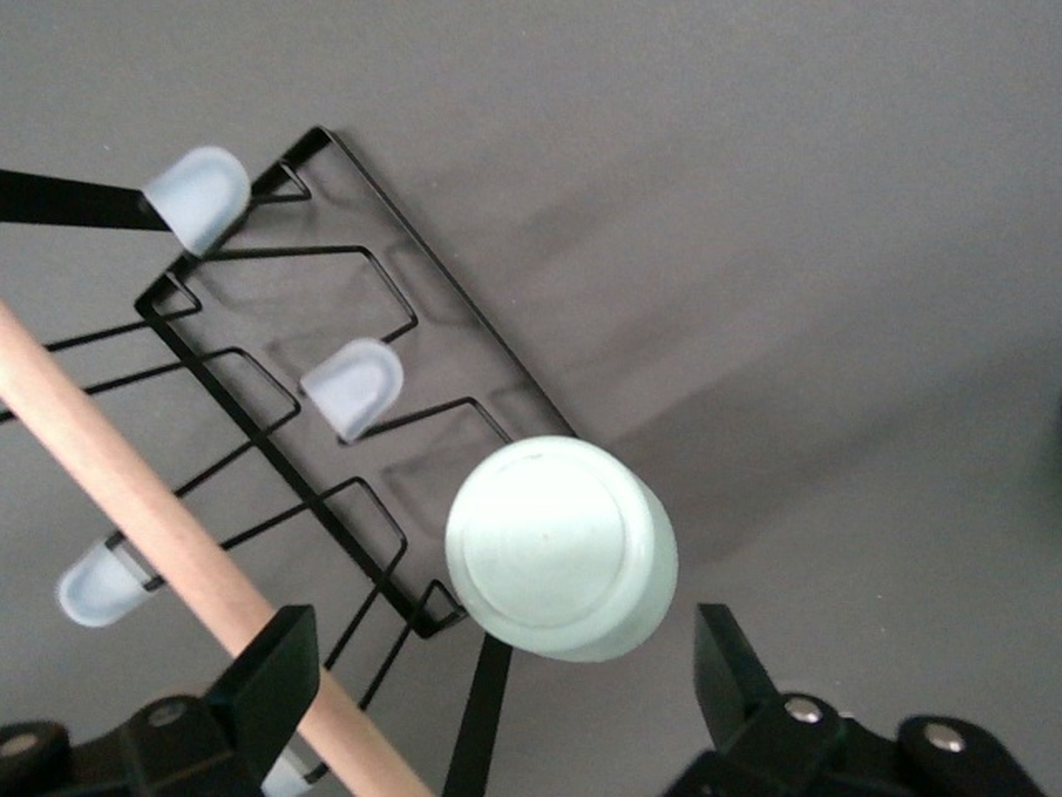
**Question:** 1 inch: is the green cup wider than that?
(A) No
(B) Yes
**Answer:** B

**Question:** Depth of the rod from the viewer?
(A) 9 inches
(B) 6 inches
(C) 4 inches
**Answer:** B

